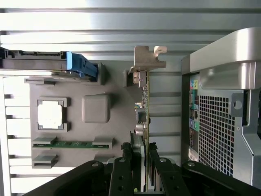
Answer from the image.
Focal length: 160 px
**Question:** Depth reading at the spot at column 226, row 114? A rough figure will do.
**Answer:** 191mm.

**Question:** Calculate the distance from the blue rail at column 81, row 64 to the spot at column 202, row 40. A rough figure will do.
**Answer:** 252mm.

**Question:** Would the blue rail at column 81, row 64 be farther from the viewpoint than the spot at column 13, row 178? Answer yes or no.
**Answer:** No.

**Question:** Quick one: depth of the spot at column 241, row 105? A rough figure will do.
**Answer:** 161mm.

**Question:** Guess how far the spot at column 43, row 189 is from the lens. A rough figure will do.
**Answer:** 75mm.

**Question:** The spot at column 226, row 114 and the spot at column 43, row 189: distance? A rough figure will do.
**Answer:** 196mm.

